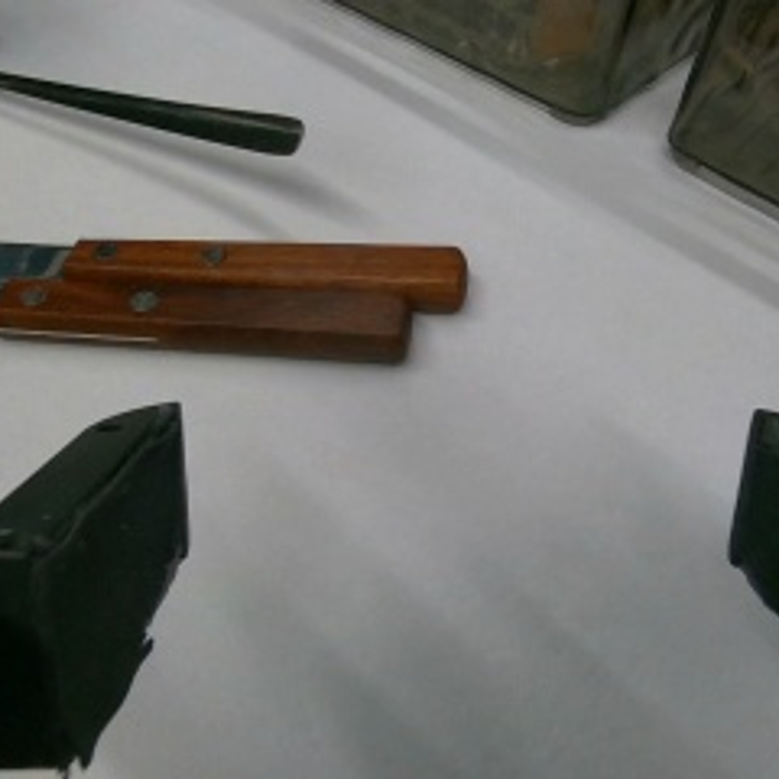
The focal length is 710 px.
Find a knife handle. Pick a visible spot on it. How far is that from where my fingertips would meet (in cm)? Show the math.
Where the fingertips would meet: pixel (445, 430), depth: about 11.2 cm
Knife handle: pixel (410, 271), depth: about 16.6 cm
Ahead = object depth - fingertip depth = 16.6 - 11.2 = 5.4 cm
Right of the fingertips: about -0.4 cm
Down from the fingertips: about -3.4 cm
Straight-line distance = sqrt(ahead^2 + right^2 + down^2) = sqrt(5.4^2 + (-0.4)^2 + (-3.4)^2) = 6.4 cm
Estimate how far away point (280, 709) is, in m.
0.118
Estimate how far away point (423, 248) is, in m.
0.171
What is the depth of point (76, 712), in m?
0.065
